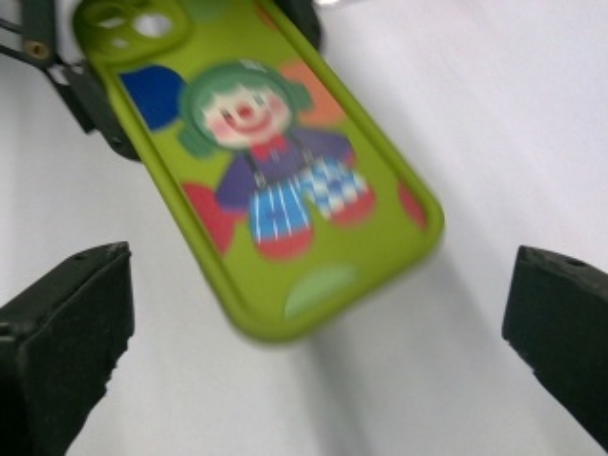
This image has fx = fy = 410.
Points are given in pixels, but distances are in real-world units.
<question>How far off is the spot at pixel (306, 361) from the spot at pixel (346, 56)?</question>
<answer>197 mm</answer>
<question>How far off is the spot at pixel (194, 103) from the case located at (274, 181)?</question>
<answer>40 mm</answer>
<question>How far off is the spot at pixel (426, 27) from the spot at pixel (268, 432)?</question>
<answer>269 mm</answer>
